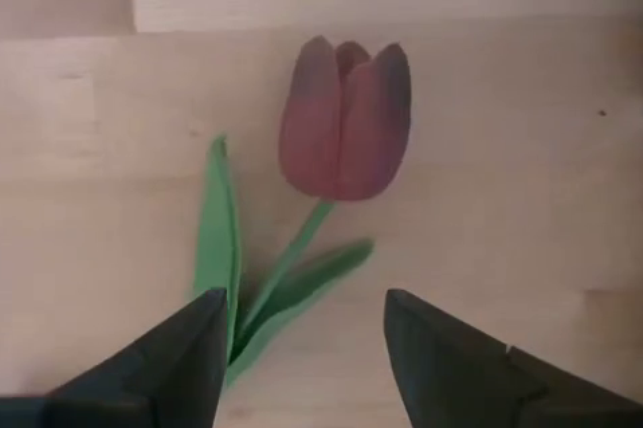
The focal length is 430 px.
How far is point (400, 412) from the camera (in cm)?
17.3
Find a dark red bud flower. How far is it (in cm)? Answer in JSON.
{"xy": [344, 117], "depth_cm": 11.8}
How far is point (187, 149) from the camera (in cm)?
14.6
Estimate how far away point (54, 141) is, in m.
0.145
